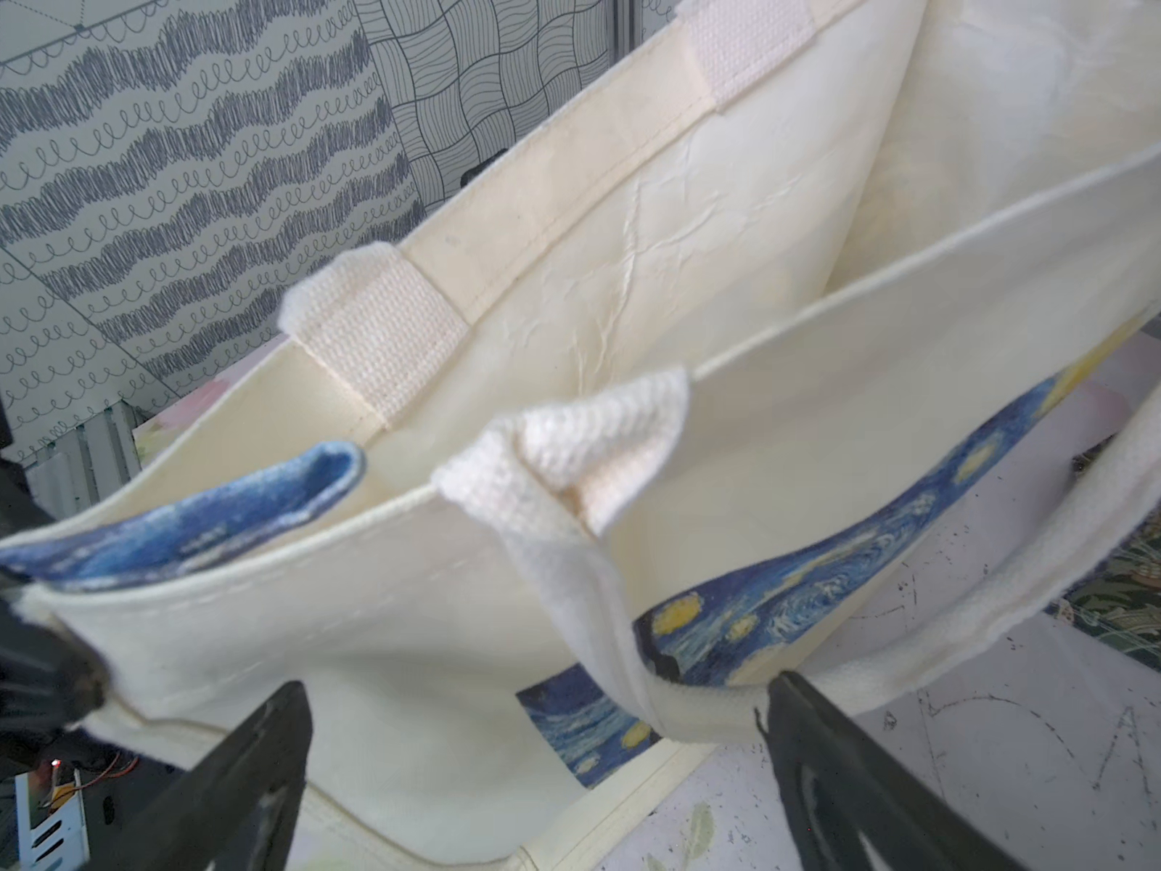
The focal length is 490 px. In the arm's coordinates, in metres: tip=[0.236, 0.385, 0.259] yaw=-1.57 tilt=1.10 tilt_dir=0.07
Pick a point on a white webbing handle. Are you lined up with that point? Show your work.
White webbing handle: pixel (596, 422)
Where the gripper would land if lowered vertically: (589, 775)
Offset right in the image: about 0.015 m
Offset up in the image: about 0.024 m
Image right, in the arm's axes = (cos(yaw), sin(yaw)) = (cos(-1.57), sin(-1.57)) = (0.001, -1.000)
Image up, in the arm's axes = (-sin(yaw), cos(yaw)) = (1.000, 0.001)
Move = offset right * image right + offset up * image up = 0.015 * (0.001, -1.000) + 0.024 * (1.000, 0.001) = (0.024, -0.015) m
Target = tip + move = (0.236, 0.385) + (0.024, -0.015) = (0.260, 0.370) m
Length of the move = sqrt(0.024^2 + (-0.015)^2) = 0.028 m
Lined up (within 0.02 m)? 0.028 >= 0.02, so no
